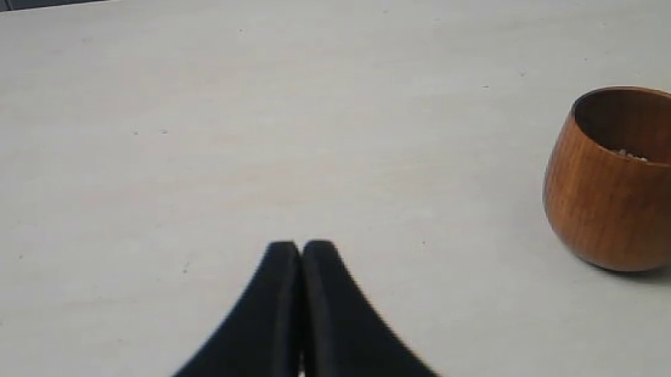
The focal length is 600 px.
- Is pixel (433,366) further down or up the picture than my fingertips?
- down
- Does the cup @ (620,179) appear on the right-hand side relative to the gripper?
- yes
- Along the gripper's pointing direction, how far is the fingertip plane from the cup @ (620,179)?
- 14.6 centimetres
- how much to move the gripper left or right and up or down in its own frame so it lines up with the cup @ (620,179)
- right 14.6 centimetres, then down 4.6 centimetres
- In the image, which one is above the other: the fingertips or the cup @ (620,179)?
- the cup @ (620,179)
